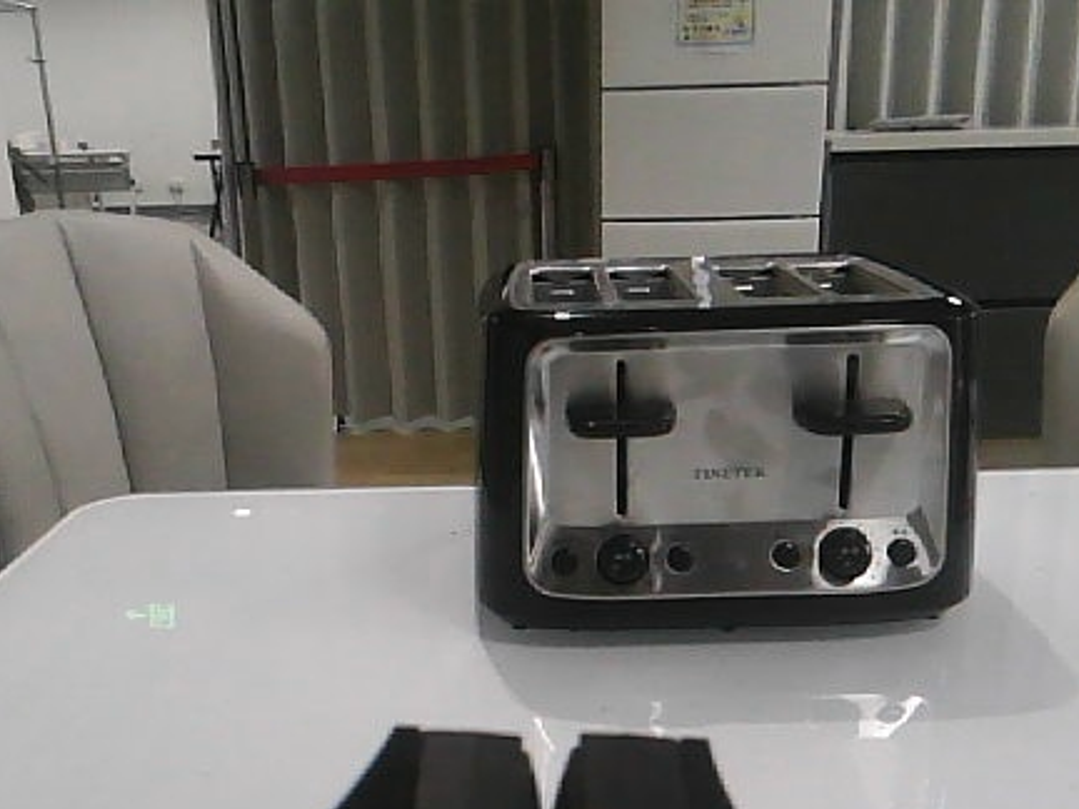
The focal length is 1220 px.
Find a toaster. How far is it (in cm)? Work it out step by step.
Location: (725, 435)
Opposite edges: (480, 446), (972, 438)
Apparent size = √((972 − 480)² + (446 − 438)²) = 492 px
Real size ≈ 24.9 cm
Depth = focal length × real size ÷ apparent size = 1220 × 24.9 ÷ 492 = 61.7 cm
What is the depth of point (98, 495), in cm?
152.1
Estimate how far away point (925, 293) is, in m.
0.626
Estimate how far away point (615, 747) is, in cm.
11.0
